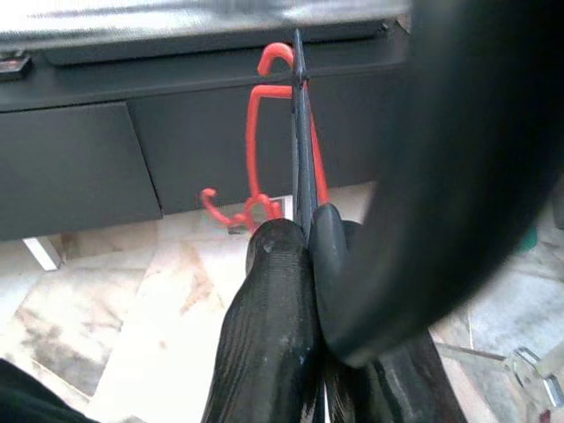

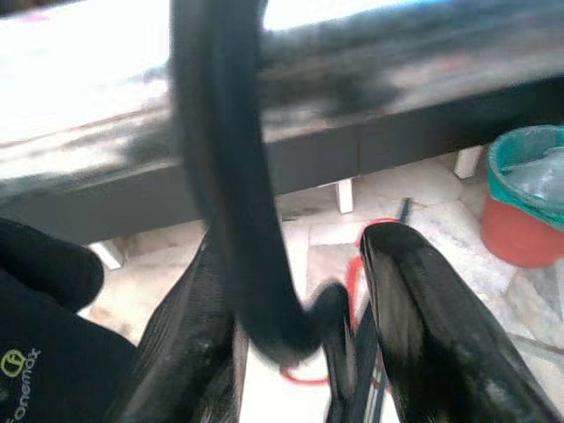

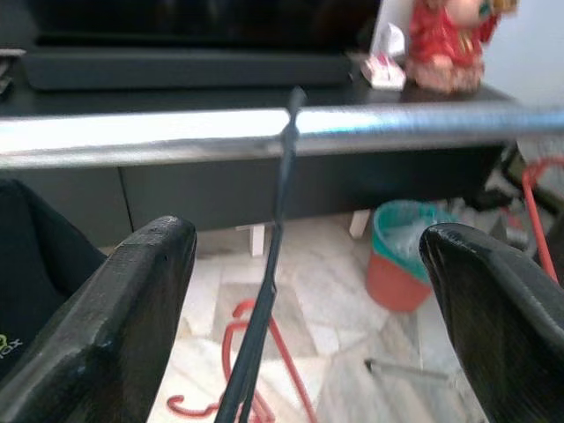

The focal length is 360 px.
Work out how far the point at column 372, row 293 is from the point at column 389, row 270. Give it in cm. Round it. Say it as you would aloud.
Fifteen centimetres
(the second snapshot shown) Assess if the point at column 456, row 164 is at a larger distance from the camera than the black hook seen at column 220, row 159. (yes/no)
Yes
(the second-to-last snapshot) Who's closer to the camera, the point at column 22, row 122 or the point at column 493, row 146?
The point at column 22, row 122
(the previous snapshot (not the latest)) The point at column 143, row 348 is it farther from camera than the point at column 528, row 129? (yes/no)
No
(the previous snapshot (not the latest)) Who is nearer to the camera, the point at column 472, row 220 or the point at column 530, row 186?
The point at column 530, row 186
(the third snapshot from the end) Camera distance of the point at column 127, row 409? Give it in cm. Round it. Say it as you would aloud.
Seventy-nine centimetres
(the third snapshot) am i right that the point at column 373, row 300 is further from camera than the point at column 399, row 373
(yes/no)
Yes
